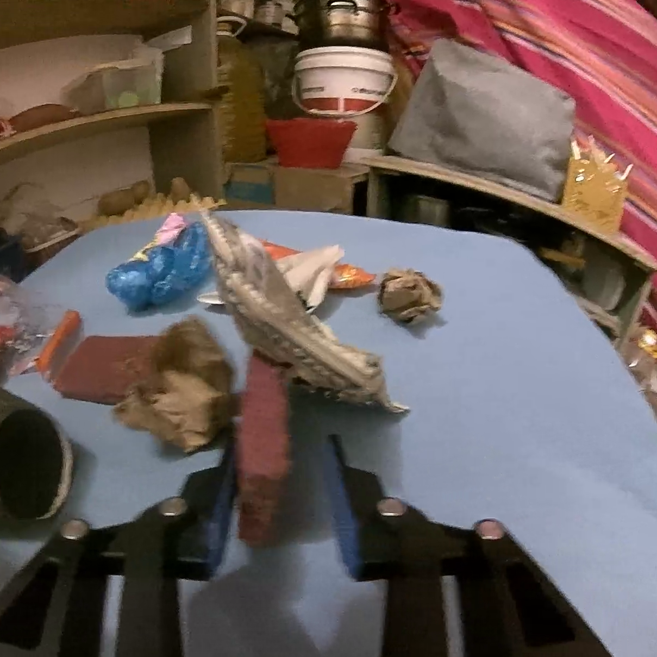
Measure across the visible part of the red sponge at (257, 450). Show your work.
True span ≈ 1.5 cm
Edge pixels: (236, 450), (289, 450)
Span in the image = 289 − 236 = 53 px
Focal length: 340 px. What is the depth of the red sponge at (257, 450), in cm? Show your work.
Distance from the camera = focal length × true span ÷ span in the image = 340 × 1.5 ÷ 53 = 9.6 cm
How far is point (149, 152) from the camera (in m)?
0.796
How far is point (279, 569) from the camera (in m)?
0.114
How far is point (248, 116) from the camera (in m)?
0.776
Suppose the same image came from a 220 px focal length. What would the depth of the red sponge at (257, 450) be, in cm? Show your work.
Distance from the camera = focal length × true span ÷ span in the image = 220 × 1.5 ÷ 53 = 6.2 cm
